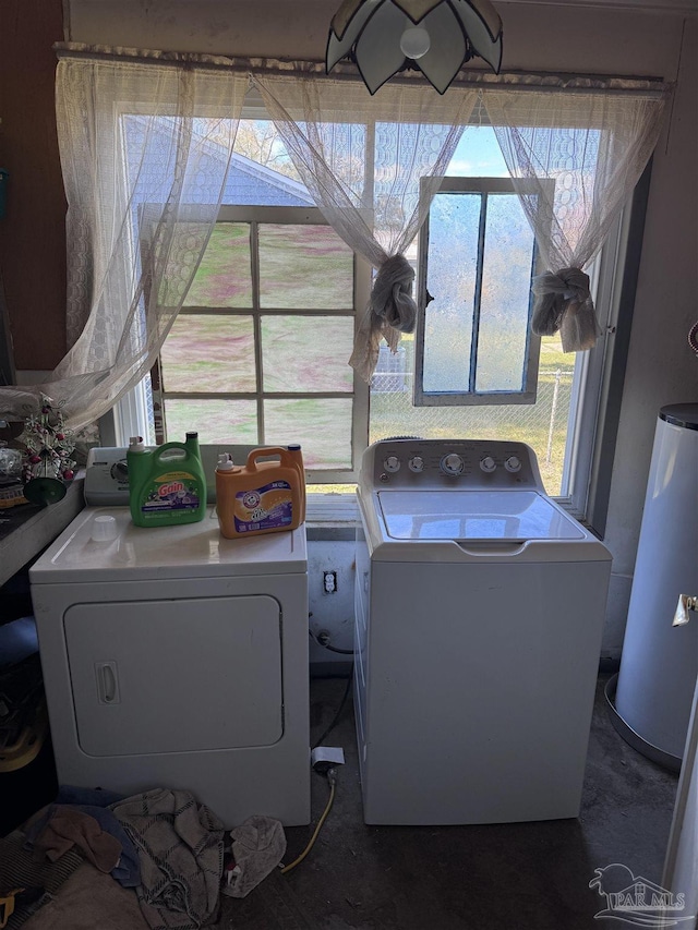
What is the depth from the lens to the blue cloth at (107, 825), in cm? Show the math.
Edges: (26, 828), (140, 883)
Real span across the view ~ 34.4 cm
Apparent span = sqrt((140 - 26)**2 + (883 - 828)**2) = 127 px
Focal length ~ 600 px
Depth = focal length * real span / apparent span = 600 * 34.4 / 127 = 162.5 cm
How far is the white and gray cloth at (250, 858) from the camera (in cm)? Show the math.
Edges: (247, 820), (247, 896)
Real span across the view ~ 22.0 cm
Apparent span = 896 - 820 = 76 px
Depth = focal length * real span / apparent span = 600 * 22.0 / 76 = 173.7 cm
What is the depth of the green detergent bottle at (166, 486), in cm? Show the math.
Edges: (187, 433), (187, 524)
Real span across the view ~ 28.3 cm
Apparent span = 524 - 433 = 91 px
Depth = focal length * real span / apparent span = 600 * 28.3 / 91 = 186.6 cm
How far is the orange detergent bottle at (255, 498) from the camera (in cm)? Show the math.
Edges: (260, 447), (260, 535)
Real span across the view ~ 26.5 cm
Apparent span = 535 - 447 = 88 px
Depth = focal length * real span / apparent span = 600 * 26.5 / 88 = 180.7 cm
